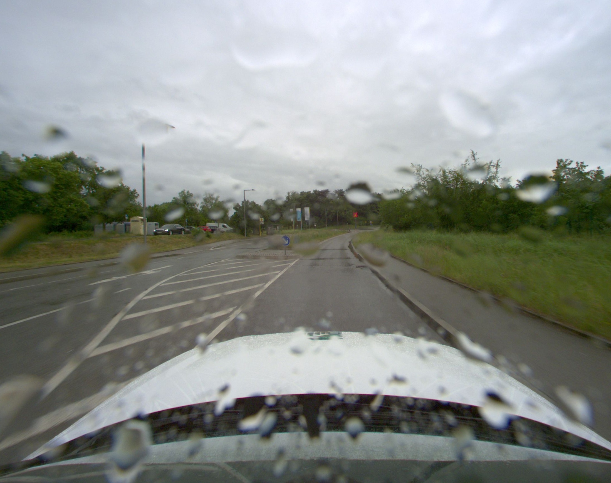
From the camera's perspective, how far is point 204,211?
6891 centimetres

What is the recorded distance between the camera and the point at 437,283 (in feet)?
21.6

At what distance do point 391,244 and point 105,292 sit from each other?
12666 millimetres

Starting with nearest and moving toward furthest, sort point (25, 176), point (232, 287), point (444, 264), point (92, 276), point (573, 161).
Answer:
point (232, 287) → point (444, 264) → point (92, 276) → point (25, 176) → point (573, 161)

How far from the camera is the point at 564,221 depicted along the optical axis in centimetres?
1483

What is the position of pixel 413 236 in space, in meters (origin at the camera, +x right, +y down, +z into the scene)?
(7.69, -0.33, 18.77)

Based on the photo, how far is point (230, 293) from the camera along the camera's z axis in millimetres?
6417

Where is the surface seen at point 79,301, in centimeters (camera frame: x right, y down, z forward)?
(-479, 125, 603)

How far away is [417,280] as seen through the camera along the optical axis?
724cm

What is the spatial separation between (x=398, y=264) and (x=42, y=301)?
10101mm

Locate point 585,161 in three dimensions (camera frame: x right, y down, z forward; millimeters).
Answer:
(26166, -7383, 23744)

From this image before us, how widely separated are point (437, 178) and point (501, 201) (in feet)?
21.4

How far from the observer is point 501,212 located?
18.8m

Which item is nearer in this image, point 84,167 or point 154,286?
point 154,286

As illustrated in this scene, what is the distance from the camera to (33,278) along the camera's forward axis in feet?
30.7

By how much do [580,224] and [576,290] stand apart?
15.0m

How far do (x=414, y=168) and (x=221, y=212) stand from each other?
164 feet

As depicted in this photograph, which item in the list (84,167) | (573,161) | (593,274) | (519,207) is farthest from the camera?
(84,167)

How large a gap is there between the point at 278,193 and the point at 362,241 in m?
11.9

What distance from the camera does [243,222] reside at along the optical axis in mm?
47240

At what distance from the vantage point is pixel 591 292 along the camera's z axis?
3680mm

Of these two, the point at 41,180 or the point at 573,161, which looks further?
the point at 573,161

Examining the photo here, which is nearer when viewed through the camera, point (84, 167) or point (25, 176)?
point (25, 176)
